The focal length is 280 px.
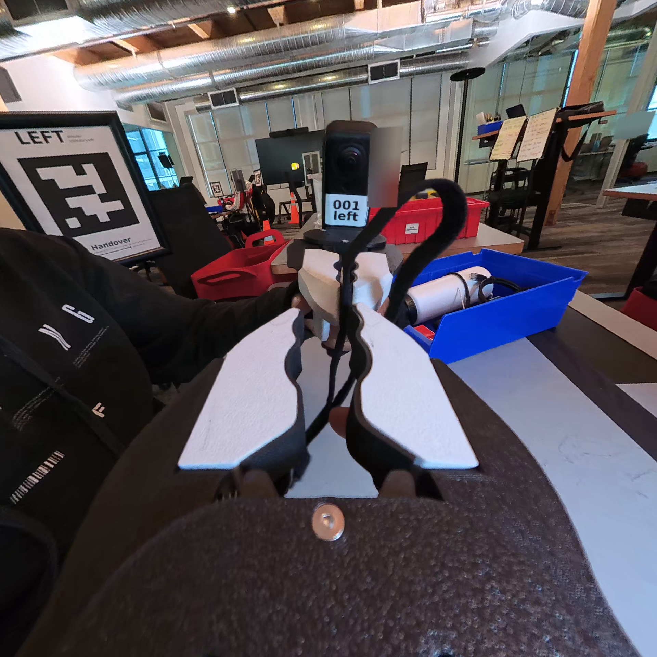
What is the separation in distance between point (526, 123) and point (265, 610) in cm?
335.5

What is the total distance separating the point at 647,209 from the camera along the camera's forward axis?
1.549 meters

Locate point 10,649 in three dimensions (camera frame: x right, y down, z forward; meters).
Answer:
(-0.244, 0.246, 0.211)

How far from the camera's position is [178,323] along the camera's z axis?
41.8cm

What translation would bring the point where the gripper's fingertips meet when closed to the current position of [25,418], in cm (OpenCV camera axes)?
(-28.8, 9.4, 11.9)

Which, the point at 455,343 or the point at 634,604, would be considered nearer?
the point at 634,604

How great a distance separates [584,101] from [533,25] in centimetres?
171.7

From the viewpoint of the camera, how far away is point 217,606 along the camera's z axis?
4.0 cm

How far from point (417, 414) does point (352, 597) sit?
4.2 centimetres

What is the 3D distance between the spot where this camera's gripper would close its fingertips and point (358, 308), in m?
0.025

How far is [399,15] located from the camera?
3967 millimetres

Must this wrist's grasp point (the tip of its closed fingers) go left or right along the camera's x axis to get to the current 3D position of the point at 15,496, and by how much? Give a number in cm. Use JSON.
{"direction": "left", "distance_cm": 27.1}

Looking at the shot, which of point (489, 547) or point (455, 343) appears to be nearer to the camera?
point (489, 547)

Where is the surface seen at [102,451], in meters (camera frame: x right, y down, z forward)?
(-0.248, 0.135, 0.302)

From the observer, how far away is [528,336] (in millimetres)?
483

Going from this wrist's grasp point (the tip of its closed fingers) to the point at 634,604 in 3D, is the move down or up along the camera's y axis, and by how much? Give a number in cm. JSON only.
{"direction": "down", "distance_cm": 20.3}

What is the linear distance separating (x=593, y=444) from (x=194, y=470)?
408 mm

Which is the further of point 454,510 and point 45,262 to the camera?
point 45,262

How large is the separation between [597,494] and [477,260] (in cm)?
48.4

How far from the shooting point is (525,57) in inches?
192.08

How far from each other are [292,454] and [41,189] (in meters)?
0.798

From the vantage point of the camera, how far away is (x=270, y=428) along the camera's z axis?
0.231 feet

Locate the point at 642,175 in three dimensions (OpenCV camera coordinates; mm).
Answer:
(4757, -2326, 4177)

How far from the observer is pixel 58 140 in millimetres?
543

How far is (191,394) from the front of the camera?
81mm

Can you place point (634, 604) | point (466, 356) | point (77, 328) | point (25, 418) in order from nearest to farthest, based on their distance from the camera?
point (634, 604) < point (25, 418) < point (77, 328) < point (466, 356)

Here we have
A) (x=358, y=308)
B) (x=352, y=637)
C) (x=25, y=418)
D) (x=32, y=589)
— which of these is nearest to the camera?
(x=352, y=637)
